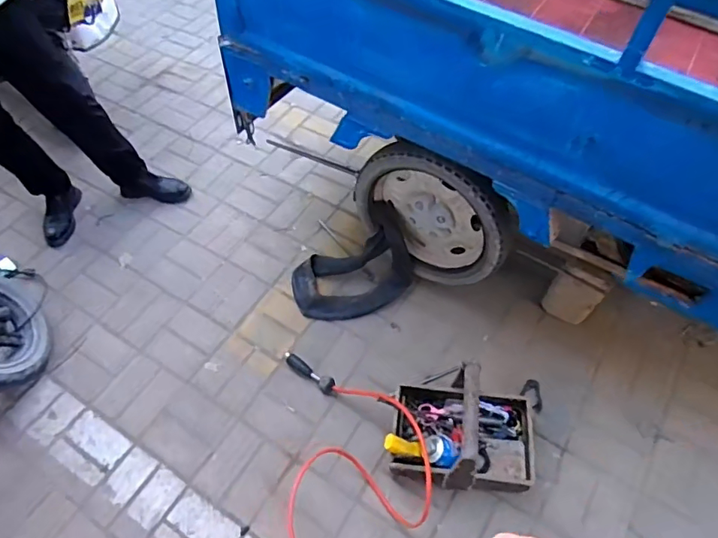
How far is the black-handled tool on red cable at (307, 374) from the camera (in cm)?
145.2
